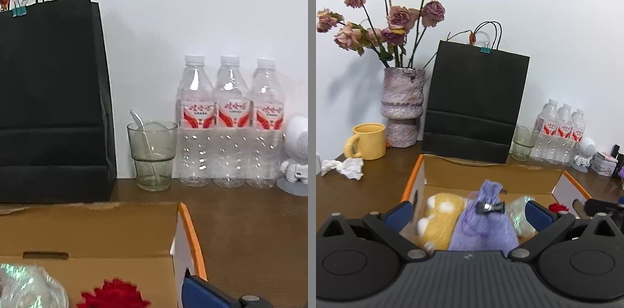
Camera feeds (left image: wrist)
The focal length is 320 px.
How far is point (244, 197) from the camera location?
1.739ft

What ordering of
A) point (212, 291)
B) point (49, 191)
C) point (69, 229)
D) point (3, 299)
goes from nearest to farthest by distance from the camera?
point (212, 291)
point (3, 299)
point (69, 229)
point (49, 191)

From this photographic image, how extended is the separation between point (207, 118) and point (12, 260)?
369 mm

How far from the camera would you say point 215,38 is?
539 mm

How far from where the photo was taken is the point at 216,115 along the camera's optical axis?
0.53 m

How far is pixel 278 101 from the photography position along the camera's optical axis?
0.52 metres

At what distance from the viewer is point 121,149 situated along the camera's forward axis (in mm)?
601

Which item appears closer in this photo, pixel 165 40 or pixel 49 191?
pixel 49 191

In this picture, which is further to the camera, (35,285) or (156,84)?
(156,84)

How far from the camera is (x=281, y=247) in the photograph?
1.276ft

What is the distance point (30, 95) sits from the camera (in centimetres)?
46.1

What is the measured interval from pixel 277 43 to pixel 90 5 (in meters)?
0.34

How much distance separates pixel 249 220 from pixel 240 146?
0.469 feet

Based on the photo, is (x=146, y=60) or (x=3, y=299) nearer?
(x=3, y=299)

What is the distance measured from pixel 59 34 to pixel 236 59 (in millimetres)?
287

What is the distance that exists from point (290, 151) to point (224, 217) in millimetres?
190

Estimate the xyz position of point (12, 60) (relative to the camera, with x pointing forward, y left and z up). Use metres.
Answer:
(0.448, 0.209, 0.153)

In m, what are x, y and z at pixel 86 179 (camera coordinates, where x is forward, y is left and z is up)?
(0.493, 0.107, -0.040)

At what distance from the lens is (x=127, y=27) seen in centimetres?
53.6

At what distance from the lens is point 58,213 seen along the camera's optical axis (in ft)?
1.12

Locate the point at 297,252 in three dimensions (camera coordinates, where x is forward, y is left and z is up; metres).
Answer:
(0.377, -0.196, -0.118)

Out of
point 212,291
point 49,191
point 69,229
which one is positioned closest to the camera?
point 212,291

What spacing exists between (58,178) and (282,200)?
1.240 ft
